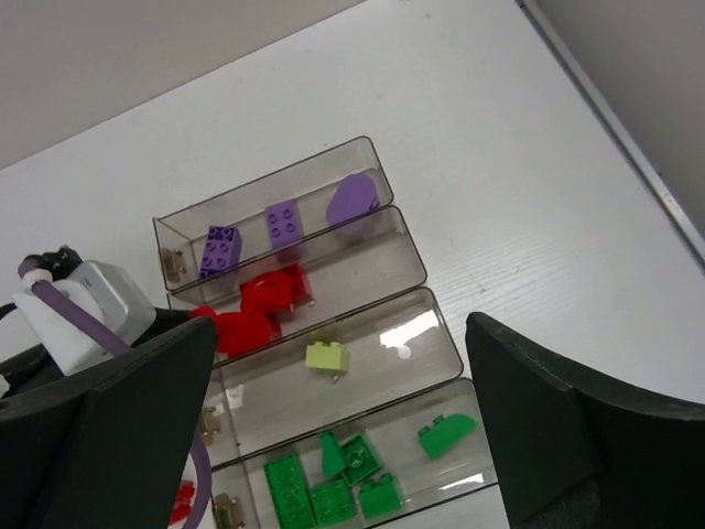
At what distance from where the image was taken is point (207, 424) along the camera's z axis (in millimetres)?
378

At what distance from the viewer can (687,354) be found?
361 millimetres

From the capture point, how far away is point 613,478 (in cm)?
6.5

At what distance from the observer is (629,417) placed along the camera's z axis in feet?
0.202

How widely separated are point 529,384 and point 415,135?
40.9 cm

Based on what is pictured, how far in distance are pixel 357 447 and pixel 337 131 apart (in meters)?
0.328

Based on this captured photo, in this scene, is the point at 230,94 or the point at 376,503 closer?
the point at 376,503

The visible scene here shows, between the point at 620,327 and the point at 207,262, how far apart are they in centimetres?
39.2

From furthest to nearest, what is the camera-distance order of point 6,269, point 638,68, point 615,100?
point 6,269 > point 615,100 > point 638,68

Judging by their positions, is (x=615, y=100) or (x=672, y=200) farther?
(x=615, y=100)

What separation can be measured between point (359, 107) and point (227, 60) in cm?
19.0

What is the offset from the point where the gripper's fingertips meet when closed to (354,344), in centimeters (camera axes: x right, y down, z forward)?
(0.5, 5.4, 26.6)

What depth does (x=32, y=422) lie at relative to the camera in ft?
0.217

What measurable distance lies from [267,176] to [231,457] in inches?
10.41

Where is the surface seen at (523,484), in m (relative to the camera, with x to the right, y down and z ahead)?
(0.039, 0.050, 0.099)

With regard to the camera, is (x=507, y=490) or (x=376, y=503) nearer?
(x=507, y=490)

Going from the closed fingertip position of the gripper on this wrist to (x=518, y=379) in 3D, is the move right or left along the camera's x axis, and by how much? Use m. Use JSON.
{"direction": "right", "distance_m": 0.043}

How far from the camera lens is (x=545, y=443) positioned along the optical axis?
87mm

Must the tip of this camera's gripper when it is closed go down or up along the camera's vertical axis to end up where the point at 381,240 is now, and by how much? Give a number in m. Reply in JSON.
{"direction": "up", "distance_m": 0.046}

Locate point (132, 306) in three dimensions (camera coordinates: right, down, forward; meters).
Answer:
(-0.108, 0.019, 0.210)

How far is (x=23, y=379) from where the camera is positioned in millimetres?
247

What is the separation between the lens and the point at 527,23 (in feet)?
1.577

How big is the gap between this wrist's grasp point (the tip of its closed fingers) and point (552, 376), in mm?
76

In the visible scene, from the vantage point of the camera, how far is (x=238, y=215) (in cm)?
46.6

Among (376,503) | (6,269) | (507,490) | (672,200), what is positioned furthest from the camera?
(6,269)

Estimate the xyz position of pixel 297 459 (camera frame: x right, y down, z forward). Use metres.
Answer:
(-0.050, 0.170, 0.386)

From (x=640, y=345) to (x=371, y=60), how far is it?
0.406 m
